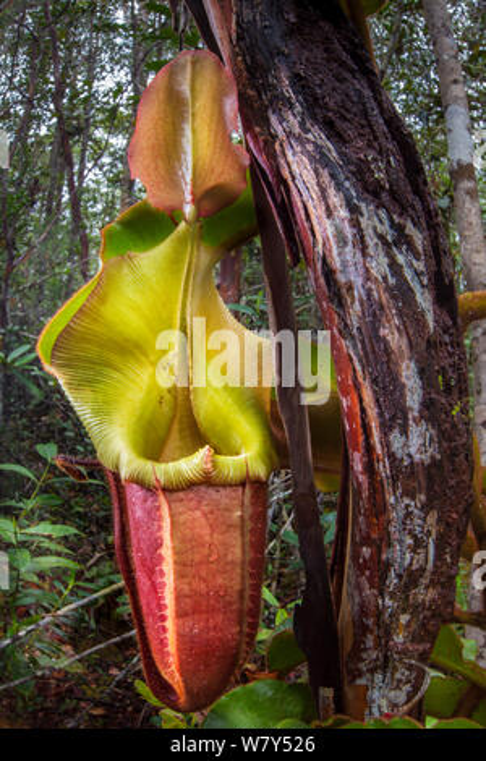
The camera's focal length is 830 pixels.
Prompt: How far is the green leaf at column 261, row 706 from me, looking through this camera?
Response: approx. 43.6 cm

